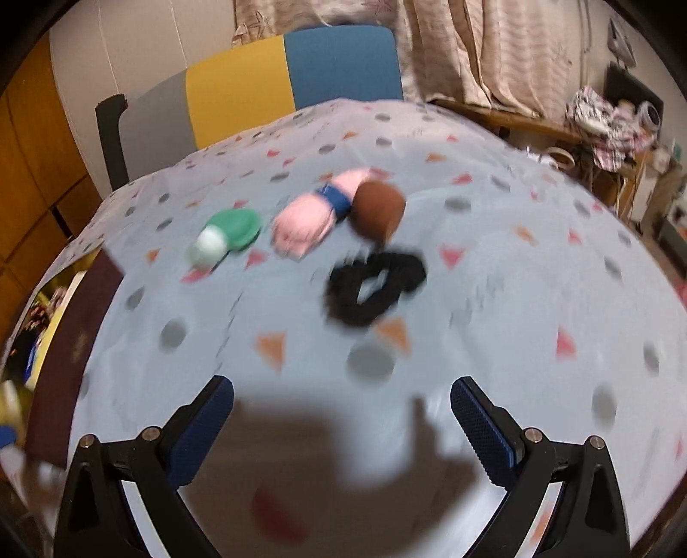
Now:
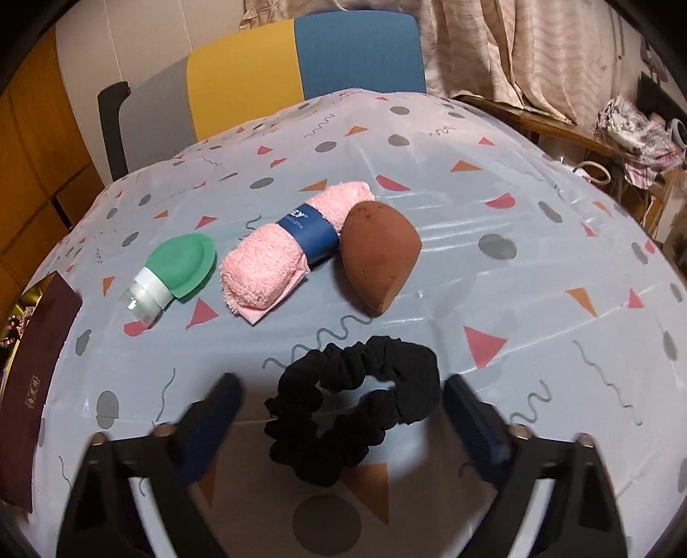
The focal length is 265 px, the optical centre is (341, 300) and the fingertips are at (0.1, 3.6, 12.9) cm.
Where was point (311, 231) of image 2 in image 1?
[334, 199]
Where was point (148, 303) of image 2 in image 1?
[211, 254]
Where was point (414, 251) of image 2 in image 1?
[402, 207]
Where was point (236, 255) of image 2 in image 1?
[287, 212]
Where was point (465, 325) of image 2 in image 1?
[439, 247]
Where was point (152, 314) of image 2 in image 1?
[212, 263]
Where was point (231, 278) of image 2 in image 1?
[286, 226]
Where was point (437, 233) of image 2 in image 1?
[416, 198]
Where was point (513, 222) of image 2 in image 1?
[471, 190]
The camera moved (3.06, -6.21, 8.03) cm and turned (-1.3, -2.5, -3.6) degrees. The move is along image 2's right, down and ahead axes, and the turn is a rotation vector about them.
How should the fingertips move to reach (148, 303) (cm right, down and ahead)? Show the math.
Match in image 1: (211, 254)
Lens distortion: too large to triangulate
Depth by eye ≈ 15.9 cm
Right of the camera ≈ -14.3 cm
Down from the camera ≈ 0.3 cm
Offset = (right, down, depth) - fingertips = (-14.3, 0.3, 15.9) - (0.1, 3.6, 12.9) = (-14.4, -3.3, 3.0) cm
Between the fingers? no
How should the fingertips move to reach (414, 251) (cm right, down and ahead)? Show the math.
Match in image 1: (402, 207)
Lens distortion: too large to triangulate
Depth by eye ≈ 13.5 cm
Right of the camera ≈ 3.9 cm
Down from the camera ≈ -2.6 cm
Offset = (right, down, depth) - fingertips = (3.9, -2.6, 13.5) - (0.1, 3.6, 12.9) = (3.8, -6.2, 0.6) cm
Between the fingers? no
